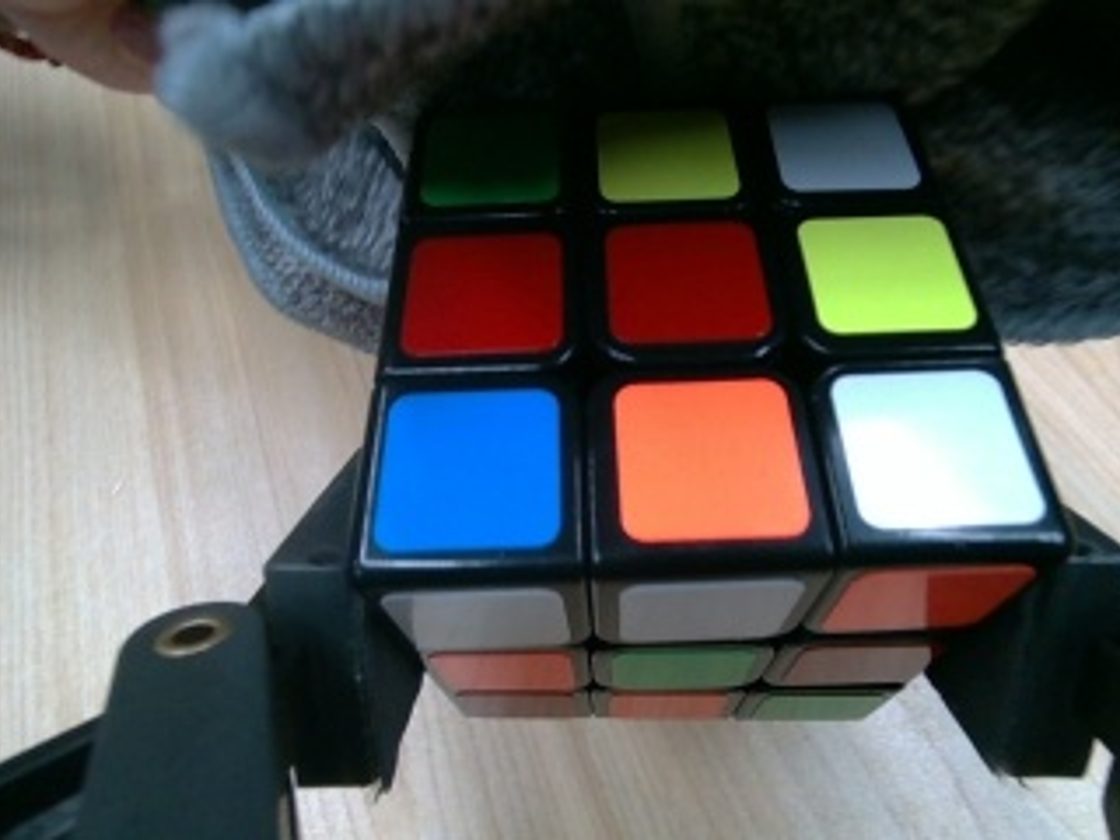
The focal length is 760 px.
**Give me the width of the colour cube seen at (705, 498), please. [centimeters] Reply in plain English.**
The real-world width of the colour cube seen at (705, 498) is close to 6.1 cm.

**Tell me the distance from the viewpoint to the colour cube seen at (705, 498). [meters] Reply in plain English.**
The range from the camera to the colour cube seen at (705, 498) is 0.067 m.

